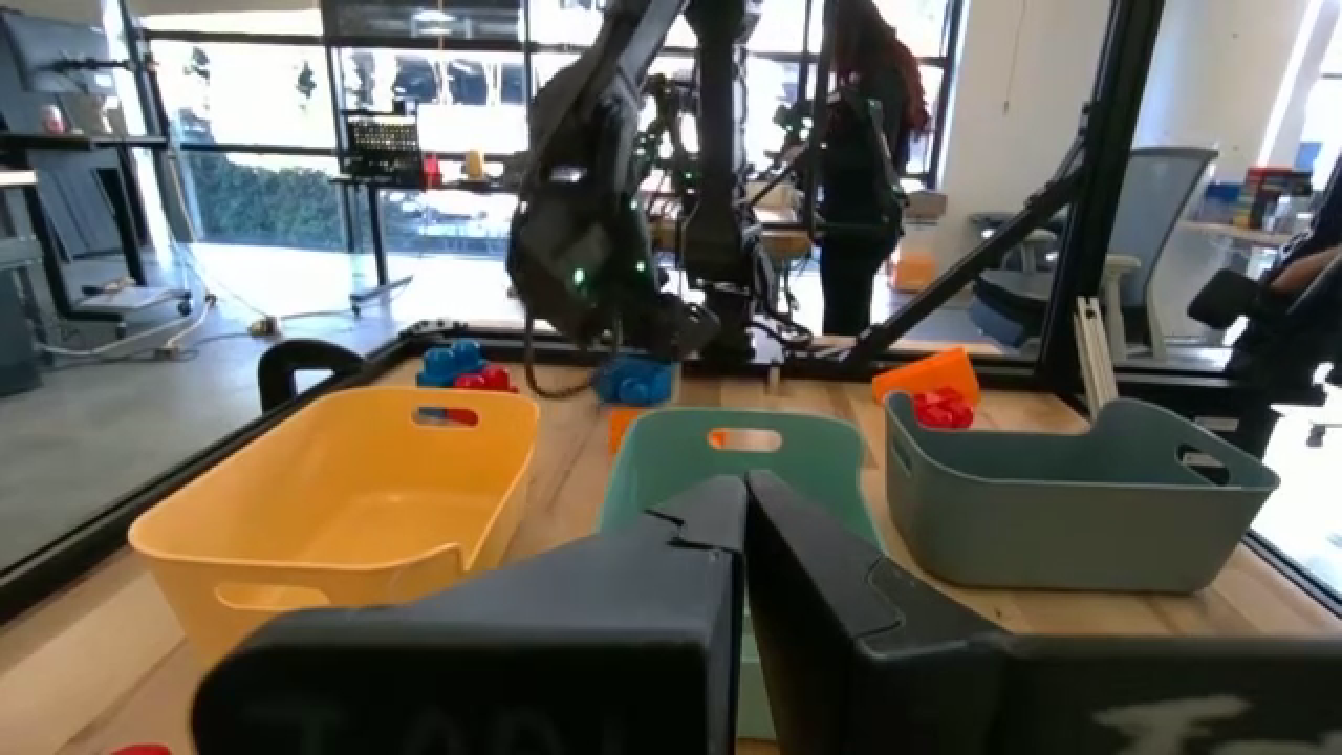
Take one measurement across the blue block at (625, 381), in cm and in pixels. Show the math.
True span ≈ 7.8 cm
Endpoints: (594, 381), (672, 381)
Span in the image = 672 − 594 = 78 px
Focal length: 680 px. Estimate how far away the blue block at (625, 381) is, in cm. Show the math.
Distance from the camera = focal length × true span / span in the image = 680 × 7.8 / 78 = 68.0 cm
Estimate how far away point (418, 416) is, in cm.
46.8
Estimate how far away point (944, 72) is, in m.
4.01
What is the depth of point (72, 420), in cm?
253.0
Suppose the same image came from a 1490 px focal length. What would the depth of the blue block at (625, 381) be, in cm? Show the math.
Distance from the camera = focal length × true span / span in the image = 1490 × 7.8 / 78 = 149.0 cm
